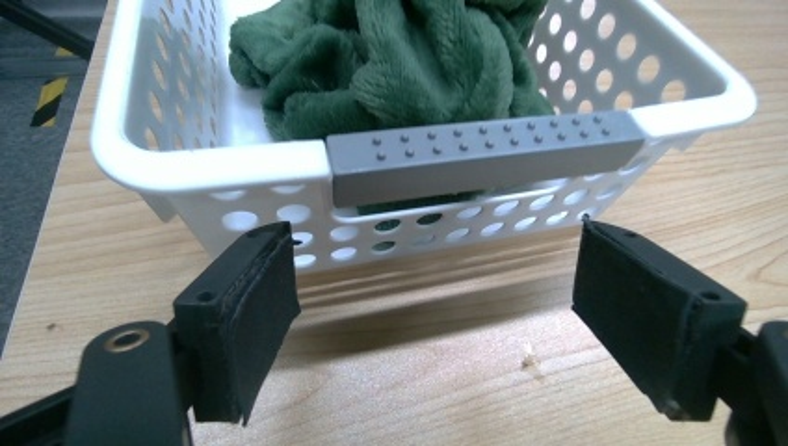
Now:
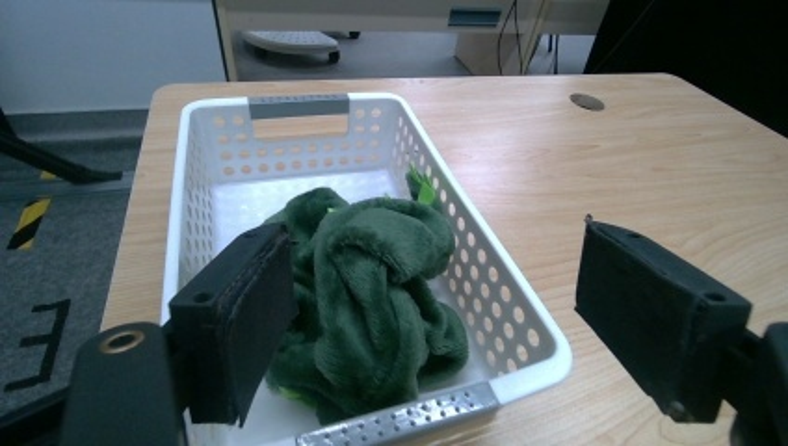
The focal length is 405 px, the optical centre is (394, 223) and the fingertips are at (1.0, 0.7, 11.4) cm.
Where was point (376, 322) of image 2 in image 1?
[447, 29]
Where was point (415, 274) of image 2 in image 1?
[495, 3]
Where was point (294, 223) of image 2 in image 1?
out of view
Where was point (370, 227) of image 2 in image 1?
out of view
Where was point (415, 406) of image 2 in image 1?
[516, 123]
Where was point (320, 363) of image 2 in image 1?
[362, 87]
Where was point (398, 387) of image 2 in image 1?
[482, 115]
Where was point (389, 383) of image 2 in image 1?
[467, 115]
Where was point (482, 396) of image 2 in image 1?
[620, 125]
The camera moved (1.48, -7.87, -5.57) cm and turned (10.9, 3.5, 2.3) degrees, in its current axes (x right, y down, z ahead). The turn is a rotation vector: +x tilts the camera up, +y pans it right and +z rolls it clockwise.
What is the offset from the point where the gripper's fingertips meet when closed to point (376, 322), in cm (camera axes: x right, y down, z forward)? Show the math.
Same point in image 1: (447, 29)
Lens distortion: small
With the camera's turn undone = (447, 29) rotated by (-10.9, -3.5, -2.3) degrees = (413, 116)
Disparity in y = 116 - 322 = -206 px
Pixels from centre = 116 - 223 = -107 px
Depth = (focal length * move down - pixels from centre * move ahead) / disparity = (405 * (-7.87) - (-107) * (-5.57)) / (-206) = (-3187.35 - 595.99) / (-206) = -3783.34 / (-206) = 18.4 cm
Right of the camera = (x - centre x) * depth / focal length = (376 - 394) * 18.4 / 405 = -0.8 cm
Down from the camera = (y - centre y) * depth / focal length = (322 - 223) * 18.4 / 405 = 4.5 cm
From the fingertips = (right, down, depth) - fingertips = (-0.8, 4.5, 18.4) - (1.0, 0.7, 11.4) = (-1.8, 3.8, 7.0) cm
Would closing now pinch that exact spot? no
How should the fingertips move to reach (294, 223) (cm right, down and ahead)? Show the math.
Same point in image 1: out of view, so can't triangulate
Depth ~ 26.3 cm
Right of the camera = (x - centre x) * depth / focal length = (294 - 394) * 26.3 / 405 = -6.5 cm
Down from the camera = (y - centre y) * depth / focal length = (223 - 223) * 26.3 / 405 = 0.0 cm
From the fingertips = (right, down, depth) - fingertips = (-6.5, 0.0, 26.3) - (1.0, 0.7, 11.4) = (-7.5, -0.7, 14.9) cm
Would closing now pinch that exact spot? no
